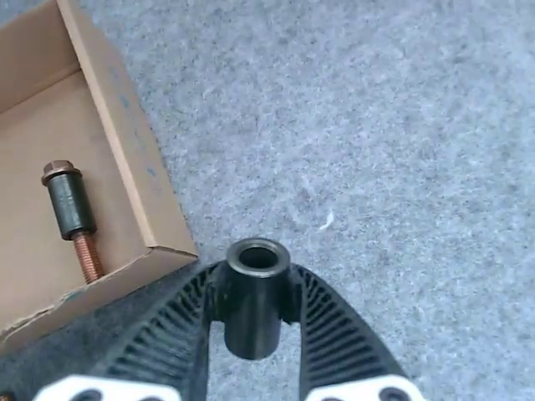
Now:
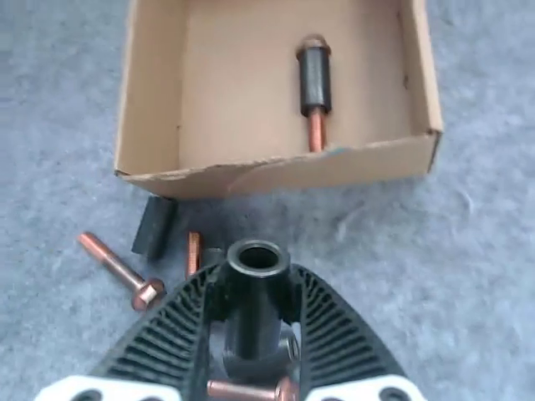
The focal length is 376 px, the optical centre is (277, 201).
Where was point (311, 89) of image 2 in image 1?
[65, 218]
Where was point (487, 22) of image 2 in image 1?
[210, 103]
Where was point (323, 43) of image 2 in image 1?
[68, 167]
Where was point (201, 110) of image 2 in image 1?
out of view
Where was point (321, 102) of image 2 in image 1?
[79, 226]
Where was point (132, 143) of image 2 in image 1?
out of view
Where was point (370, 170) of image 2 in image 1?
[138, 278]
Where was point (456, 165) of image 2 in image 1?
[220, 240]
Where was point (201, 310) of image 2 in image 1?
on the gripper
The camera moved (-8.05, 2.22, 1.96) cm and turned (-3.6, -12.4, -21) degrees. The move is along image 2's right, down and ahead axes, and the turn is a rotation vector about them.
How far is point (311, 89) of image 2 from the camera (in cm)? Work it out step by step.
In image 1: (65, 218)
Lens distortion: small
Without the rotation = (65, 218) rotated by (3.6, 12.4, 21) degrees = (171, 138)
Shift in x = 171 − 311 = -140 px
Pixels from centre = 171 − 277 = -106 px
Depth = (focal length × move right − pixels from centre × move ahead) / shift = (376 × (-8.05) − (-106) × 1.96) / (-140) = (-3026.8 − (-207.76)) / (-140) = -2819.04 / (-140) = 20.1 cm
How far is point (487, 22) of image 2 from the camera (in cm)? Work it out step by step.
In image 1: (210, 103)
Lens distortion: small
Without the rotation = (210, 103) rotated by (3.6, 12.4, 21) degrees = (334, 75)
Shift in x = 334 − 487 = -153 px
Pixels from centre = 334 − 277 = 57 px
Depth = (focal length × move right − pixels from centre × move ahead) / shift = (376 × (-8.05) − 57 × 1.96) / (-153) = (-3026.8 − 111.72) / (-153) = -3138.52 / (-153) = 20.5 cm
